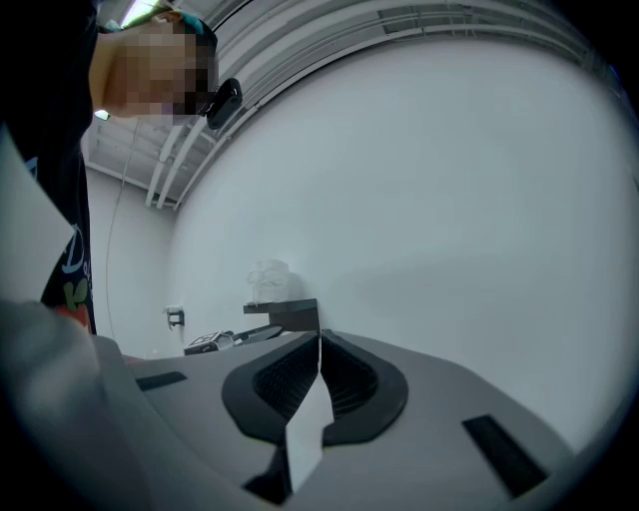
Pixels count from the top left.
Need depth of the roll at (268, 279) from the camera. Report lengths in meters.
0.329 meters

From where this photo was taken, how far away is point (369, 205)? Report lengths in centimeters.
35.1 centimeters

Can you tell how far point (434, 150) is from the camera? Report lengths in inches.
11.4 inches

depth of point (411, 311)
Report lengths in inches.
10.5 inches

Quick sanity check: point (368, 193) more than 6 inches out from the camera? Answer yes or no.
Yes

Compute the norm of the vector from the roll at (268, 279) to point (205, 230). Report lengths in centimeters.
85.0 centimeters

